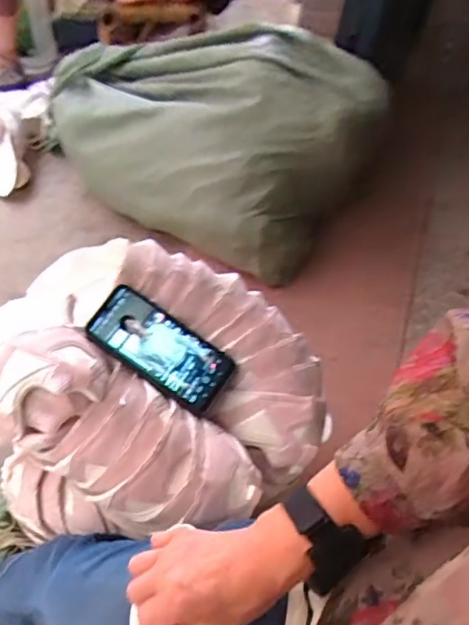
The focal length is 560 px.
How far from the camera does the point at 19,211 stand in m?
1.459

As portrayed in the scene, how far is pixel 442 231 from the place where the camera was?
1.442 m

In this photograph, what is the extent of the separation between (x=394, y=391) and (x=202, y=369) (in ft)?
0.928

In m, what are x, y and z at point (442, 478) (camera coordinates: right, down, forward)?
(0.125, 0.103, 0.348)

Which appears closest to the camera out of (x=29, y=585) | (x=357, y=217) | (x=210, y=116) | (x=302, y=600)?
(x=302, y=600)

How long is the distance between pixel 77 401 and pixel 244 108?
84.0 centimetres

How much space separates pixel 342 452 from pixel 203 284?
0.330 metres

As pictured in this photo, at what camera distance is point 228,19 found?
1942 millimetres

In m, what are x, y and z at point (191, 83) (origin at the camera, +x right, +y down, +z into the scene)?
(-0.101, -0.477, 1.281)

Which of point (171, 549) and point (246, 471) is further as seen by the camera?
point (246, 471)

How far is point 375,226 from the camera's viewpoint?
146.1cm

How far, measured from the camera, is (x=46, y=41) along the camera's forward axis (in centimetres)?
203.9

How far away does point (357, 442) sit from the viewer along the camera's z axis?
1.250 feet

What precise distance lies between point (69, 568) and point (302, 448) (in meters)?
0.303

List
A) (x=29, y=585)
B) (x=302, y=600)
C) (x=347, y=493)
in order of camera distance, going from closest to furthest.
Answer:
1. (x=347, y=493)
2. (x=302, y=600)
3. (x=29, y=585)

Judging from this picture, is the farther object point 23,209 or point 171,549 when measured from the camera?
point 23,209

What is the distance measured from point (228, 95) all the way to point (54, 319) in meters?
0.686

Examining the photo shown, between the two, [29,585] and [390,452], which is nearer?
[390,452]

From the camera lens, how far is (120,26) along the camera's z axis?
5.648 feet

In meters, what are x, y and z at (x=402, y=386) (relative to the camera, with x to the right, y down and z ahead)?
(0.110, 0.052, 0.386)

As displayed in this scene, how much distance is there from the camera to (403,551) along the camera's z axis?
0.390m

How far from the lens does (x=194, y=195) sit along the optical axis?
1.231m

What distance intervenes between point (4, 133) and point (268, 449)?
1322 millimetres
